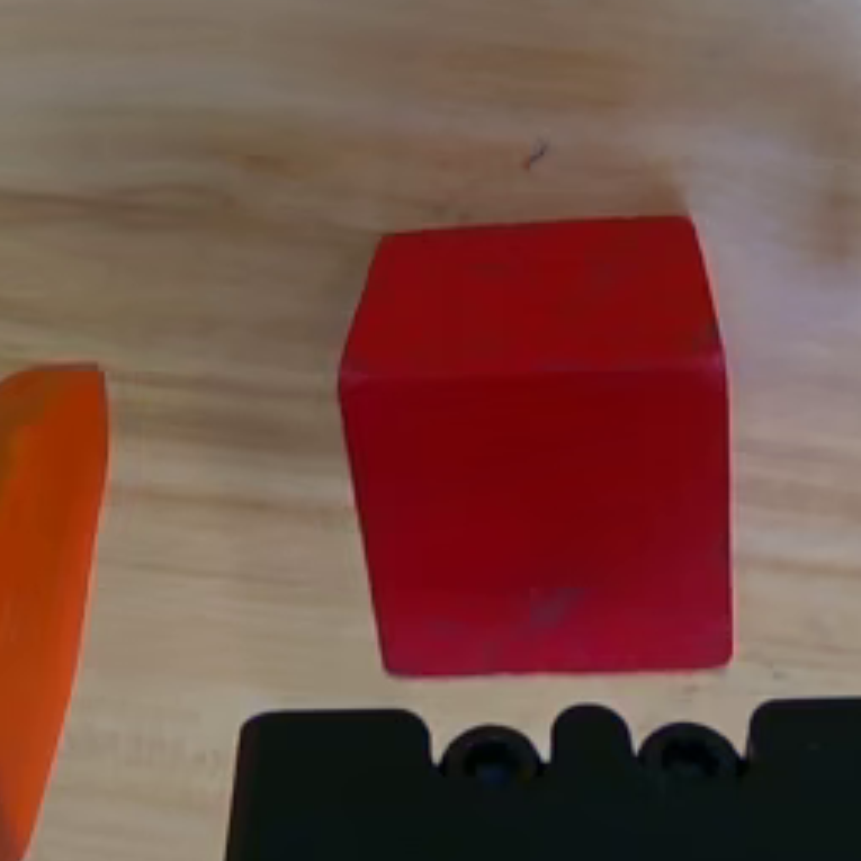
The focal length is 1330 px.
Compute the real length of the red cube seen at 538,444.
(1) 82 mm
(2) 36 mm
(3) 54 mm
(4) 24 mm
(3) 54 mm
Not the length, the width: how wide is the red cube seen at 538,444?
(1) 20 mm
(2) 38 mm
(2) 38 mm
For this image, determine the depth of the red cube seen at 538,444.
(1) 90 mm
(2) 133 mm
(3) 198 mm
(2) 133 mm
